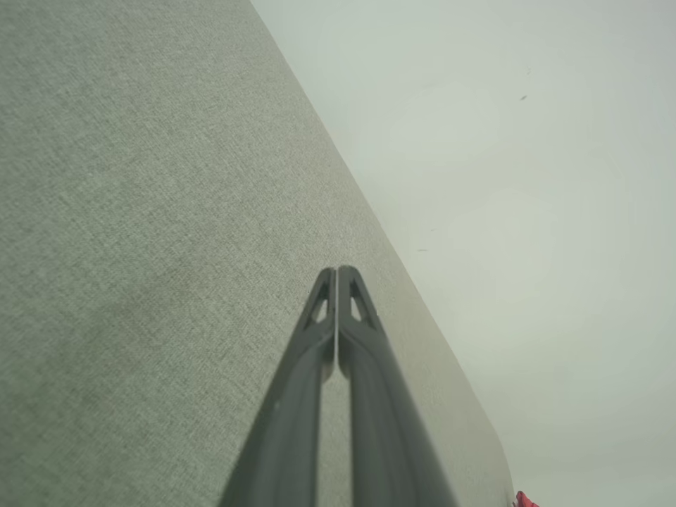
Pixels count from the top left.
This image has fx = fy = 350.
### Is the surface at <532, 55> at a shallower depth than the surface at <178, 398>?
no

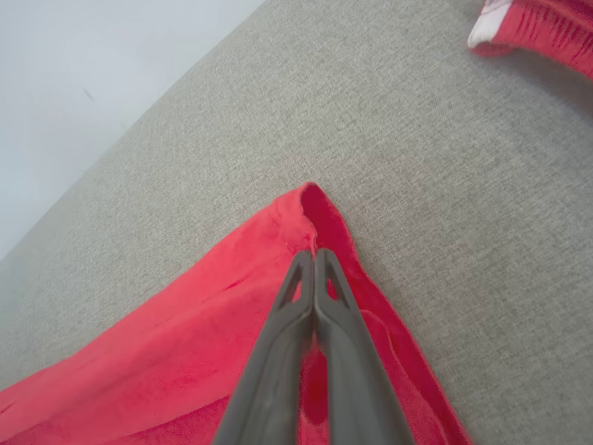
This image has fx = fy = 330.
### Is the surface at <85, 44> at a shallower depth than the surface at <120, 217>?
no

